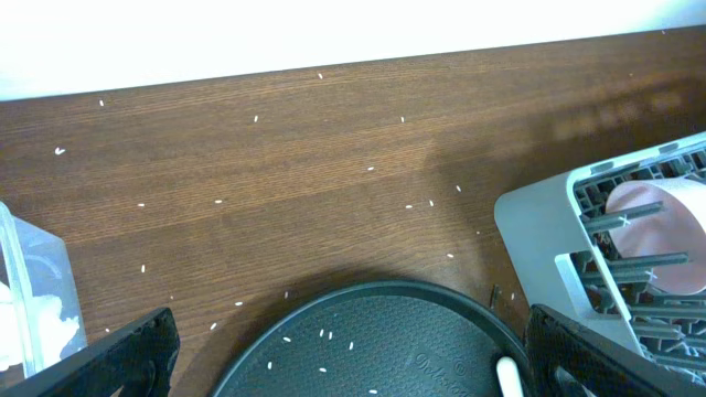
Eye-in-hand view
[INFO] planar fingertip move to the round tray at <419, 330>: Right: 2.6in, down: 7.9in.
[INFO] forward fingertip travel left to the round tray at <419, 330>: 7.5in.
